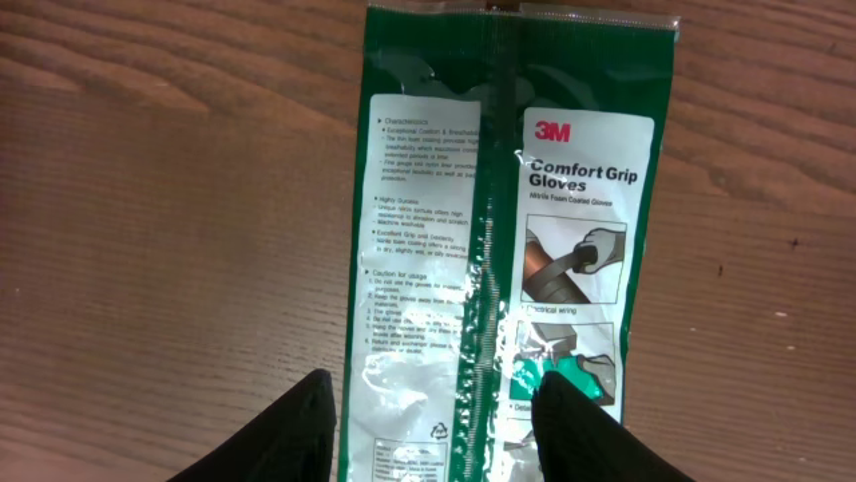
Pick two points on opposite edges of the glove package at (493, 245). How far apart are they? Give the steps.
Physical size ≈ 13.4 cm
Edge pixels: (353, 235), (639, 257)
Size in the image = √((639 − 353)² + (257 − 235)²) = 287 px
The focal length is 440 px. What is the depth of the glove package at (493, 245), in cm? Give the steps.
Distance = focal length × physical size ÷ size in the image = 440 × 13.4 ÷ 287 = 20.5 cm
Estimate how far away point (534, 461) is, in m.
0.201
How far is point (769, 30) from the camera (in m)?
0.202
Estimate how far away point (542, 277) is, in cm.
19.3
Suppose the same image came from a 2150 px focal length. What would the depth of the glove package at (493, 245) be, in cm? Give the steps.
Distance = focal length × physical size ÷ size in the image = 2150 × 13.4 ÷ 287 = 100.4 cm
